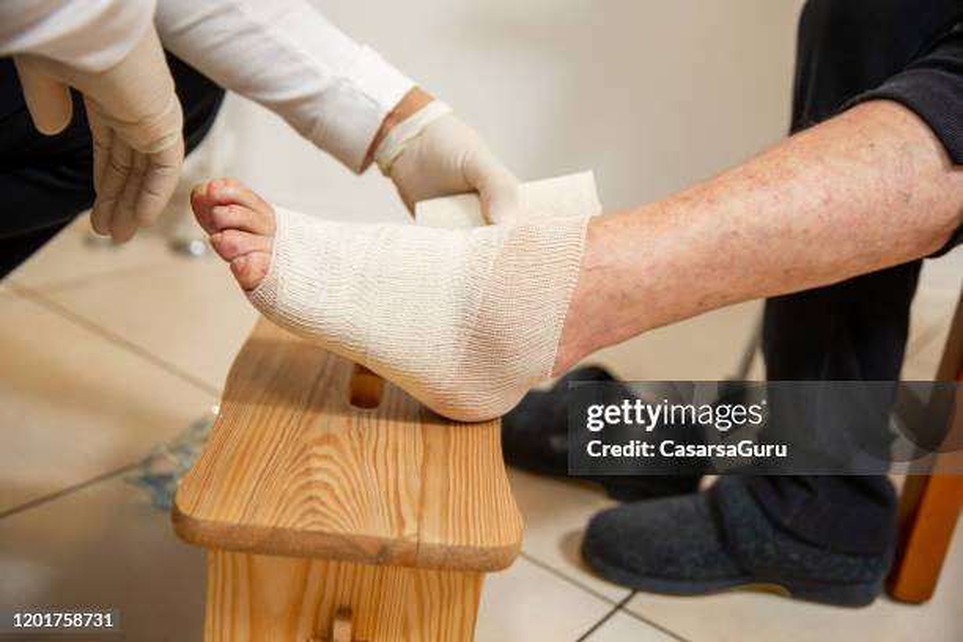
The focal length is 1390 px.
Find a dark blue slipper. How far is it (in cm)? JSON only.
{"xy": [721, 551], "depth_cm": 119.4}
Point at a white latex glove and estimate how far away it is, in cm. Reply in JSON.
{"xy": [117, 129], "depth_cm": 92.1}
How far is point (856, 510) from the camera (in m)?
1.177
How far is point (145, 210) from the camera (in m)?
1.003
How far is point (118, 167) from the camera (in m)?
0.996
